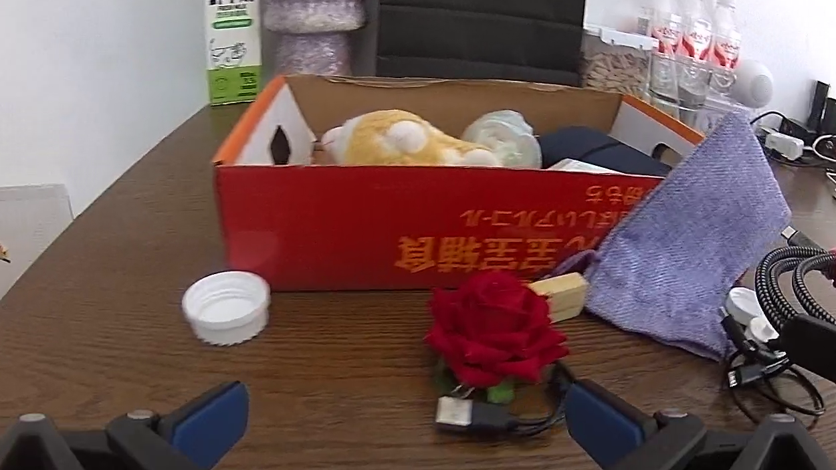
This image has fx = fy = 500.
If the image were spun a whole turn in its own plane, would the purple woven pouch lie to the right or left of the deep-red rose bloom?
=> right
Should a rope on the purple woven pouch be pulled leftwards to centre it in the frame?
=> yes
